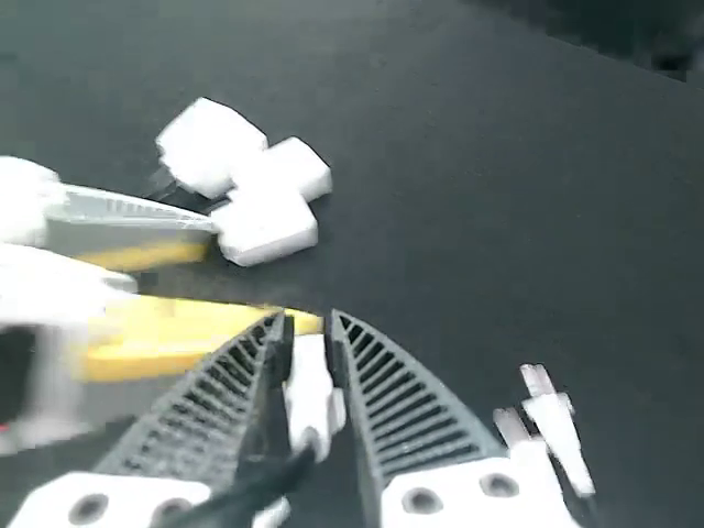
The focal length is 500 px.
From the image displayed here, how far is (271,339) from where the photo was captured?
0.116 m

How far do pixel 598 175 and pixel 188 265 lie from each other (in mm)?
260

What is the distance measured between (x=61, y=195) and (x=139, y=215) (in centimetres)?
2.3

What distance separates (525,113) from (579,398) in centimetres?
20.8

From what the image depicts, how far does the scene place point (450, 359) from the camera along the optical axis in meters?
0.251

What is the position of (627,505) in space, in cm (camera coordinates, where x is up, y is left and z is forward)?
(-10.5, -11.8, 21.0)

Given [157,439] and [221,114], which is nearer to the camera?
[157,439]

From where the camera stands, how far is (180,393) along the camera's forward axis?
9.5cm

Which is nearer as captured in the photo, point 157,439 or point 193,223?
point 157,439

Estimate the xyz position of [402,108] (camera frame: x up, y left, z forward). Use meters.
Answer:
(0.109, -0.041, 0.368)

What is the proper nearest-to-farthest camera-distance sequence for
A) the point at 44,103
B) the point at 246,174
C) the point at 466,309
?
the point at 466,309
the point at 246,174
the point at 44,103

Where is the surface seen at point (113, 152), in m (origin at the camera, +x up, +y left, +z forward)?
(0.074, 0.164, 0.356)

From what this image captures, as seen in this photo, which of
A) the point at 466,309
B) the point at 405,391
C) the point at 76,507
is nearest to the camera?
the point at 76,507

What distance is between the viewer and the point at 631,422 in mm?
230

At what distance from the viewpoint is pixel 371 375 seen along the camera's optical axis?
110mm

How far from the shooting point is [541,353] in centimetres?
25.1

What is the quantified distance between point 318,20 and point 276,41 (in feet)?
0.151

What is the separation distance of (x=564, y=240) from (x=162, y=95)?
31.1 cm

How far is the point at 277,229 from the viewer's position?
282 millimetres

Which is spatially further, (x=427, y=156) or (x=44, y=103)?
(x=44, y=103)

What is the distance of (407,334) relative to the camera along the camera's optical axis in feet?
0.854

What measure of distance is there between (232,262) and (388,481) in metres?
0.229

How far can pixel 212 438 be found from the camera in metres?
0.086
